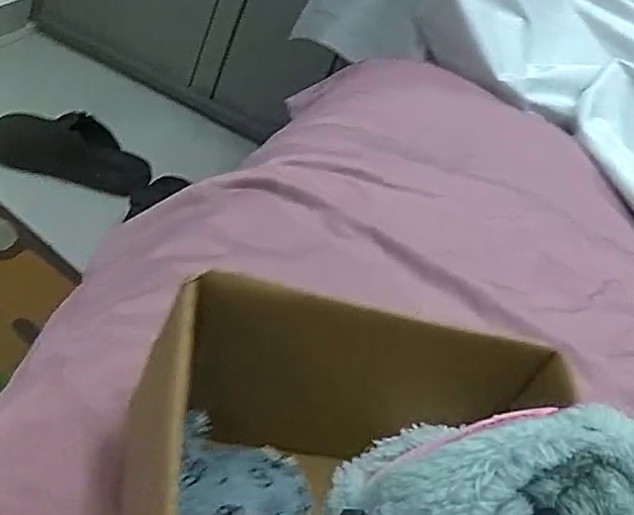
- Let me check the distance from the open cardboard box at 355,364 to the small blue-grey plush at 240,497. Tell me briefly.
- The distance is about 7.1 cm.
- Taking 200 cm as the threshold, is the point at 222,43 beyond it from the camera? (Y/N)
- N
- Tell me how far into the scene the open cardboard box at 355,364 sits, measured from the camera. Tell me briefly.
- 29.7 cm.
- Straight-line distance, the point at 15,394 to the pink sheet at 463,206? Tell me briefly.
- Around 35.6 cm.
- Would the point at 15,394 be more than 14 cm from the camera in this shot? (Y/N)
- Y
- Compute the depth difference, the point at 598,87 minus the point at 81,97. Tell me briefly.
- That's about -64.7 cm.
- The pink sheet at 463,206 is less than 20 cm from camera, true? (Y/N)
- N
